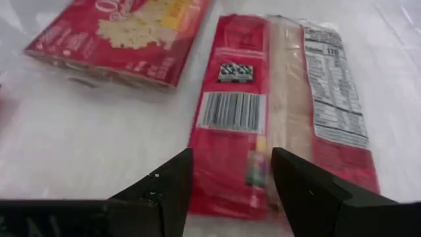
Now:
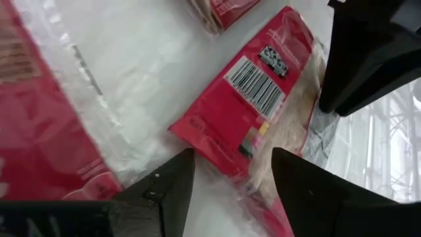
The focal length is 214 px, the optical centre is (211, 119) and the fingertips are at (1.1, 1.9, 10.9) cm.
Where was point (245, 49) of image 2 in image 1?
[204, 84]
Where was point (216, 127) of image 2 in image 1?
[215, 179]
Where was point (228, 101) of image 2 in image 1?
[212, 144]
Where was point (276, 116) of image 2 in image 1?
[267, 121]
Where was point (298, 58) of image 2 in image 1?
[260, 49]
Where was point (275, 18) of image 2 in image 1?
[216, 35]
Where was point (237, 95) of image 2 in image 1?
[217, 133]
